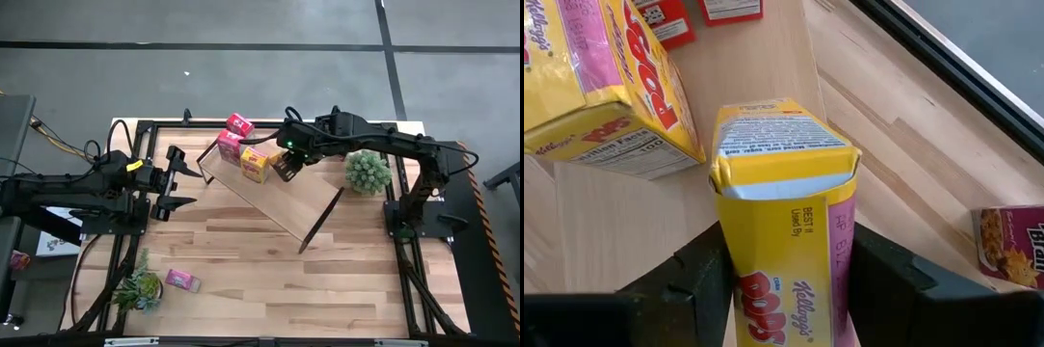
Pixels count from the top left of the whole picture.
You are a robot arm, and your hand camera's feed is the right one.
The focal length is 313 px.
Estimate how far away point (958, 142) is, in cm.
36.2
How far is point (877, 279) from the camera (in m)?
0.073
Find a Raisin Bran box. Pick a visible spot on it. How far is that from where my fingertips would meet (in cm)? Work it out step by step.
Where the fingertips would meet: at (790, 226), depth ≈ 10.9 cm
Raisin Bran box: at (1021, 240), depth ≈ 28.9 cm
Ahead = object depth − fingertip depth = 28.9 − 10.9 = 18.0 cm
Right of the fingertips ≈ 23.5 cm
Down from the fingertips ≈ 4.4 cm
Distance = √(ahead² + right² + down²) = √(18.0² + 23.5² + 4.4²) = 29.9 cm
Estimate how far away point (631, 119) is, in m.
0.109
